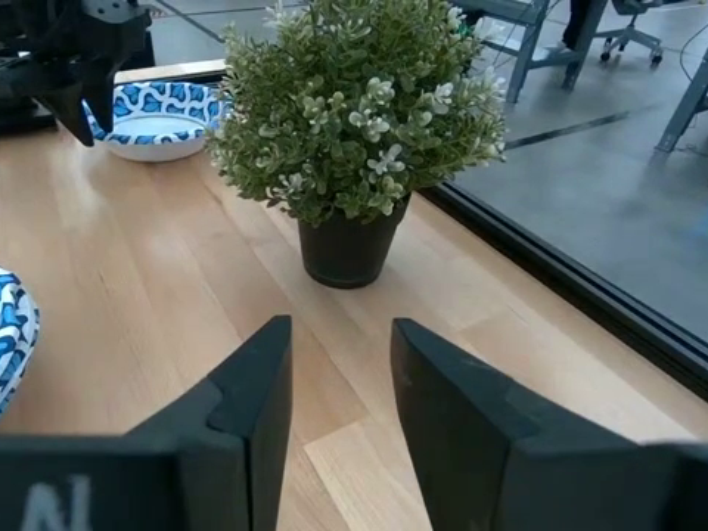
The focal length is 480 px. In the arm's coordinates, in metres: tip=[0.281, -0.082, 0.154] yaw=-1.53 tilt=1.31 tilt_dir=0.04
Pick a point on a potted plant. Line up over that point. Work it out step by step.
Potted plant: at (363, 117)
Going straight down, the gripper lands: below the picture
Offset right in the picture ≈ 0.022 m
Offset up in the picture ≈ 0.147 m
Picture right, in the arm's axes = (cos(yaw), sin(yaw)) = (cos(-1.53), sin(-1.53)) = (0.041, -0.999)
Picture up, in the arm's axes = (-sin(yaw), cos(yaw)) = (0.999, 0.041)
Move = offset right · picture right + offset up · picture up = 0.022 · (0.041, -0.999) + 0.147 · (0.999, 0.041) = (0.148, -0.016) m
Target = tip + move = (0.281, -0.082) + (0.148, -0.016) = (0.429, -0.098) m
Length of the move = √(0.148² + (-0.016)²) = 0.149 m
Lined up already (within 0.02 m)? 0.149 ≥ 0.02, so no
